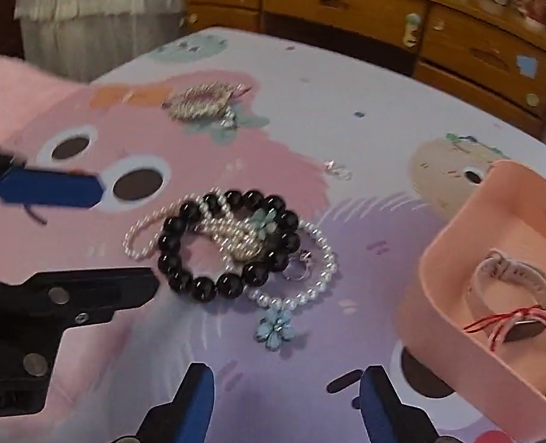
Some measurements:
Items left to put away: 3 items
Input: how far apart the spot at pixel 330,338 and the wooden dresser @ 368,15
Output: about 92.7 cm
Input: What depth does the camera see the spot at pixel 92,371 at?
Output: about 18.4 cm
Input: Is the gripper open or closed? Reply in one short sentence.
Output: The gripper is open.
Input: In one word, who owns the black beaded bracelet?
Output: Unknown
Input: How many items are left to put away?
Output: 3 items
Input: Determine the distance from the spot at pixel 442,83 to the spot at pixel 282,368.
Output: about 89.2 cm
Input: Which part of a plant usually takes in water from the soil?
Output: The roots
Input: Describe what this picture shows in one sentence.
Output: A gripper is over a colourful cartoon-patterned surface with black and white beaded jewellery, a blue flower-shaped piece and a pink container on it.
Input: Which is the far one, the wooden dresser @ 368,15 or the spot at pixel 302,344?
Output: the wooden dresser @ 368,15
